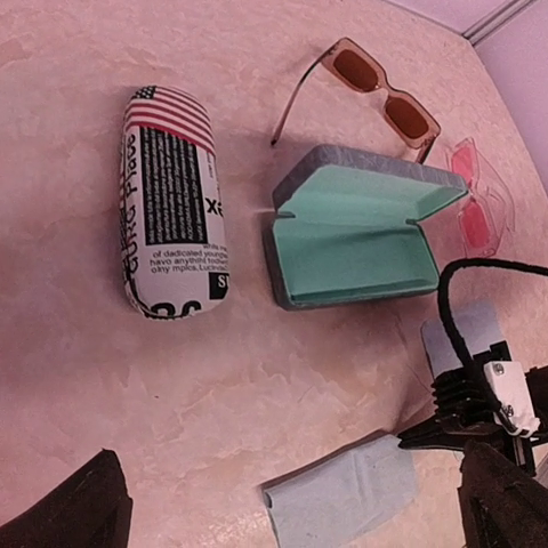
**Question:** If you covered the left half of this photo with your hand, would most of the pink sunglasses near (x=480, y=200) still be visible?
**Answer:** yes

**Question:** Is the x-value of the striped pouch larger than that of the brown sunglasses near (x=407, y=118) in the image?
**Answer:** no

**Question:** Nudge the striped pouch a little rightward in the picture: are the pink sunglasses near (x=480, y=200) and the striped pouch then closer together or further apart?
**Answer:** closer together

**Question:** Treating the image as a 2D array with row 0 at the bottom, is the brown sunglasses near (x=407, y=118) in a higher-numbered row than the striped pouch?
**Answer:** yes

